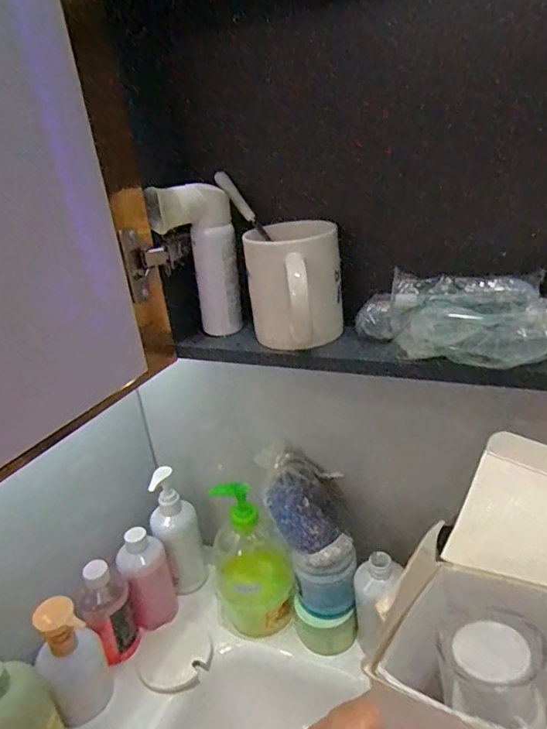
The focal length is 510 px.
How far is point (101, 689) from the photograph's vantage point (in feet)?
1.762

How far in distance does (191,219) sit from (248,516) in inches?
12.26

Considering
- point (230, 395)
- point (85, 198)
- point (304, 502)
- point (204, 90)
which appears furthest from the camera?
point (230, 395)

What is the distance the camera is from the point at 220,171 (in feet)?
1.551

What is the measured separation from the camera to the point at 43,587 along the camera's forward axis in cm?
58.9

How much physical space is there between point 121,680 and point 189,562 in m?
0.148

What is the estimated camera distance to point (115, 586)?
22.45 inches

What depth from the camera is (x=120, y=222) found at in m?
0.406

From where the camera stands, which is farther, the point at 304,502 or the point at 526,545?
the point at 304,502

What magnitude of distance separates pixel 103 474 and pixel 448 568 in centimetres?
49.6

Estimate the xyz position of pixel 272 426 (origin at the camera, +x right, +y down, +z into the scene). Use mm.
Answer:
(-1, 97, 800)

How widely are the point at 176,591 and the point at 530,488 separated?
1.765 feet

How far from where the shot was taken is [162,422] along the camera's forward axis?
0.678 metres

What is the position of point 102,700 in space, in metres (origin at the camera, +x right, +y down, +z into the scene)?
(-0.180, 0.353, 0.538)

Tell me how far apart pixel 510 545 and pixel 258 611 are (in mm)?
455

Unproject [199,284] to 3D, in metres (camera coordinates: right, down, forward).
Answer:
(-0.069, -0.074, 0.475)

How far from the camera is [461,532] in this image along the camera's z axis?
9.60 inches

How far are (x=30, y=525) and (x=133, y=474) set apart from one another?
0.139 m

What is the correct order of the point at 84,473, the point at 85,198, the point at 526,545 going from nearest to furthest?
1. the point at 526,545
2. the point at 85,198
3. the point at 84,473

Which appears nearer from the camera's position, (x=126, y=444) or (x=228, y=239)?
(x=228, y=239)

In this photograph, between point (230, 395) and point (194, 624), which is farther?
point (230, 395)

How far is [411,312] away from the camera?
390 millimetres

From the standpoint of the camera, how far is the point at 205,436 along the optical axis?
72.7 cm
